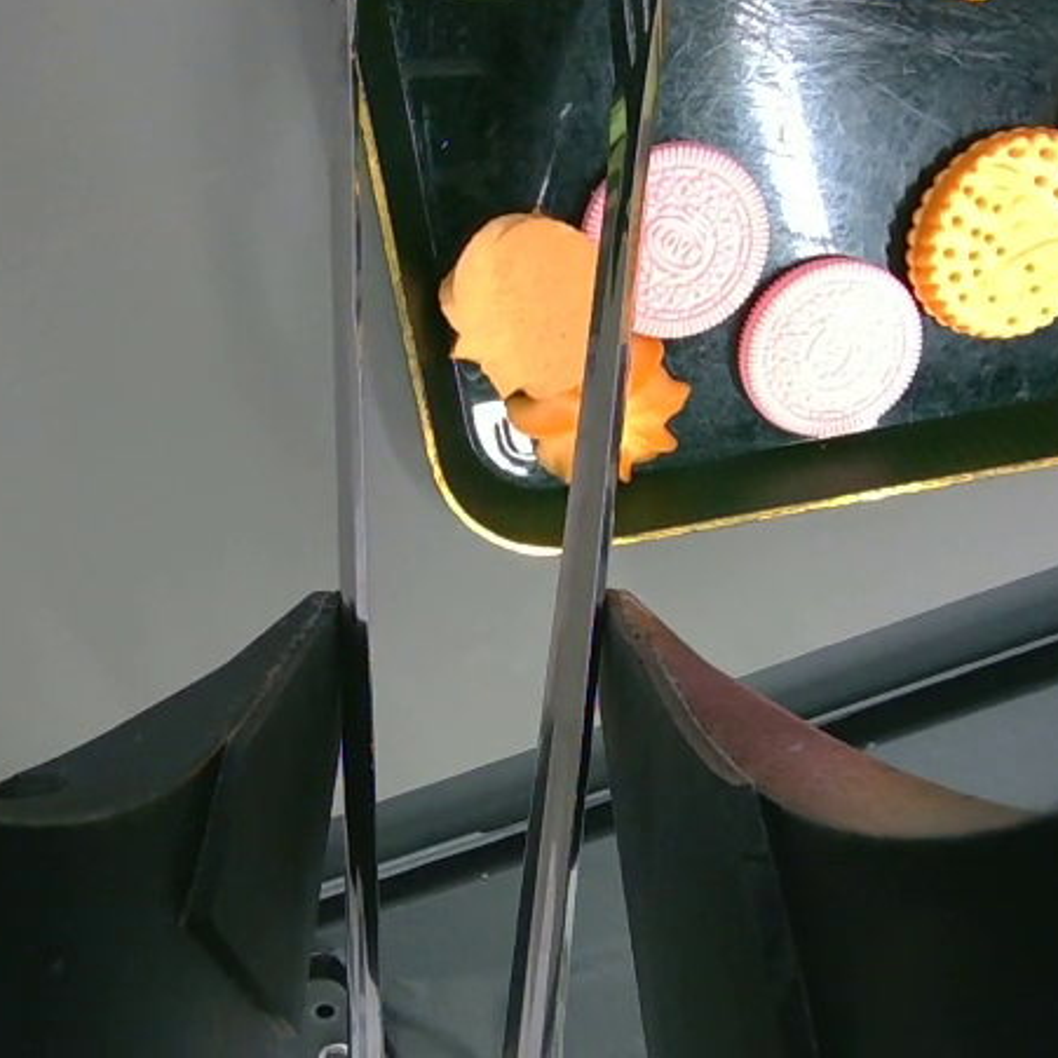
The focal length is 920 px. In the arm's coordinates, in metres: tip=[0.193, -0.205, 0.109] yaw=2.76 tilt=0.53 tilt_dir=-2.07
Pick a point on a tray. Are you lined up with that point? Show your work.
Tray: at (836, 90)
Spot straight below the gripper: (451, 471)
Gap right in the image ≈ 0.091 m
Gap up in the image ≈ 0.086 m
Image right, in the arm's axes = (cos(yaw), sin(yaw)) = (cos(2.76), sin(2.76)) = (-0.928, 0.372)
Image up, in the arm's axes = (-sin(yaw), cos(yaw)) = (-0.372, -0.928)
Move = gap right · image right + gap up · image up = 0.091 · (-0.928, 0.372) + 0.086 · (-0.372, -0.928) = (-0.116, -0.046) m
Goal = tip + move = (0.193, -0.205) + (-0.116, -0.046) = (0.077, -0.251) m
Distance to move = √((-0.116)² + (-0.046)²) = 0.125 m
Lined up (within 0.02 m)? 0.125 ≥ 0.02, so no
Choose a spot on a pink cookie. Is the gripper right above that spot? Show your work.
Pink cookie: at (704, 242)
Spot straight below the gripper: (451, 471)
Gap right in the image ≈ 0.061 m
Gap up in the image ≈ 0.052 m
Image right, in the arm's axes = (cos(yaw), sin(yaw)) = (cos(2.76), sin(2.76)) = (-0.928, 0.372)
Image up, in the arm's axes = (-sin(yaw), cos(yaw)) = (-0.372, -0.928)
Move = gap right · image right + gap up · image up = 0.061 · (-0.928, 0.372) + 0.052 · (-0.372, -0.928) = (-0.076, -0.026) m
Goal = tip + move = (0.193, -0.205) + (-0.076, -0.026) = (0.117, -0.231) m
Distance to move = √((-0.076)² + (-0.026)²) = 0.080 m
Lined up (within 0.02 m)? 0.080 ≥ 0.02, so no
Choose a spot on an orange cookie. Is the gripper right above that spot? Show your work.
Orange cookie: at (1019, 224)
Spot straight below the gripper: (451, 471)
Gap right in the image ≈ 0.134 m
Gap up in the image ≈ 0.056 m
Image right, in the arm's axes = (cos(yaw), sin(yaw)) = (cos(2.76), sin(2.76)) = (-0.928, 0.372)
Image up, in the arm's axes = (-sin(yaw), cos(yaw)) = (-0.372, -0.928)
Move = gap right · image right + gap up · image up = 0.134 · (-0.928, 0.372) + 0.056 · (-0.372, -0.928) = (-0.145, -0.002) m
Goal = tip + move = (0.193, -0.205) + (-0.145, -0.002) = (0.048, -0.207) m
Distance to move = √((-0.145)² + (-0.002)²) = 0.145 m
Lined up (within 0.02 m)? 0.145 ≥ 0.02, so no
